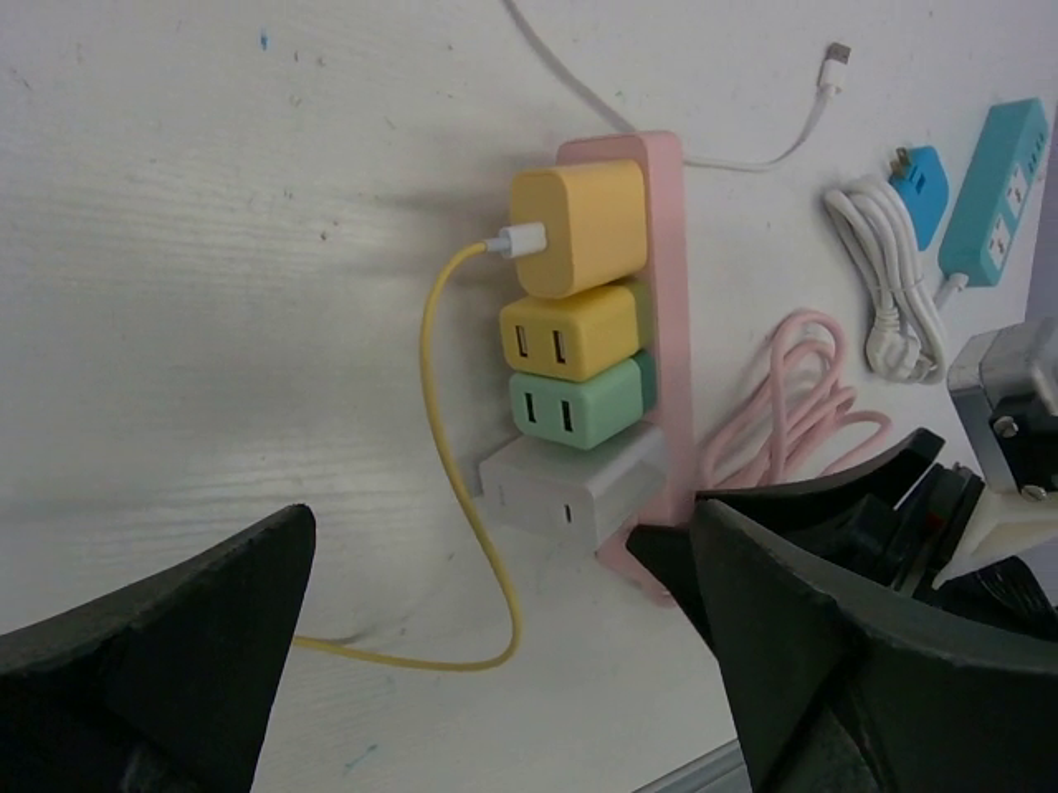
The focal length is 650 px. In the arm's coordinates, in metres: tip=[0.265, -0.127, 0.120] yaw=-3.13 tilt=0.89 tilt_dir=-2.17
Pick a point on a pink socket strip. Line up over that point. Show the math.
Pink socket strip: pixel (655, 149)
Where the gripper would land: (336, 429)
Offset right in the image ≈ 0.095 m
Offset up in the image ≈ 0.101 m
Image right, in the arm's axes = (cos(yaw), sin(yaw)) = (cos(-3.13), sin(-3.13)) = (-1.000, -0.012)
Image up, in the arm's axes = (-sin(yaw), cos(yaw)) = (0.012, -1.000)
Move = offset right * image right + offset up * image up = 0.095 * (-1.000, -0.012) + 0.101 * (0.012, -1.000) = (-0.094, -0.102) m
New position = tip + move = (0.265, -0.127) + (-0.094, -0.102) = (0.171, -0.229) m
Distance to move = sqrt((-0.094)^2 + (-0.102)^2) = 0.139 m
Already lined up (within 0.02 m)? 0.139 >= 0.02, so no
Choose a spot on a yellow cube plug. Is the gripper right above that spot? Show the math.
Yellow cube plug: pixel (589, 205)
Where the gripper would land: (336, 429)
Offset right in the image ≈ 0.064 m
Offset up in the image ≈ 0.078 m
Image right, in the arm's axes = (cos(yaw), sin(yaw)) = (cos(-3.13), sin(-3.13)) = (-1.000, -0.012)
Image up, in the arm's axes = (-sin(yaw), cos(yaw)) = (0.012, -1.000)
Move = offset right * image right + offset up * image up = 0.064 * (-1.000, -0.012) + 0.078 * (0.012, -1.000) = (-0.063, -0.079) m
New position = tip + move = (0.265, -0.127) + (-0.063, -0.079) = (0.202, -0.206) m
Distance to move = sqrt((-0.063)^2 + (-0.079)^2) = 0.101 m
Lined up (within 0.02 m)? 0.101 >= 0.02, so no
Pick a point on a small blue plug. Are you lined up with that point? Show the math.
Small blue plug: pixel (919, 180)
Where the gripper would land: (336, 429)
Offset right in the image ≈ 0.417 m
Offset up in the image ≈ 0.135 m
Image right, in the arm's axes = (cos(yaw), sin(yaw)) = (cos(-3.13), sin(-3.13)) = (-1.000, -0.012)
Image up, in the arm's axes = (-sin(yaw), cos(yaw)) = (0.012, -1.000)
Move = offset right * image right + offset up * image up = 0.417 * (-1.000, -0.012) + 0.135 * (0.012, -1.000) = (-0.415, -0.140) m
New position = tip + move = (0.265, -0.127) + (-0.415, -0.140) = (-0.150, -0.267) m
Distance to move = sqrt((-0.415)^2 + (-0.140)^2) = 0.438 m
Lined up (within 0.02 m)? 0.438 >= 0.02, so no
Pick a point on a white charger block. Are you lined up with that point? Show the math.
White charger block: pixel (549, 488)
Where the gripper would land: (336, 429)
Offset right in the image ≈ 0.066 m
Offset up in the image ≈ -0.023 m
Image right, in the arm's axes = (cos(yaw), sin(yaw)) = (cos(-3.13), sin(-3.13)) = (-1.000, -0.012)
Image up, in the arm's axes = (-sin(yaw), cos(yaw)) = (0.012, -1.000)
Move = offset right * image right + offset up * image up = 0.066 * (-1.000, -0.012) + (-0.023) * (0.012, -1.000) = (-0.066, 0.022) m
New position = tip + move = (0.265, -0.127) + (-0.066, 0.022) = (0.199, -0.105) m
Distance to move = sqrt((-0.066)^2 + 0.022^2) = 0.070 m
Lined up (within 0.02 m)? 0.070 >= 0.02, so no
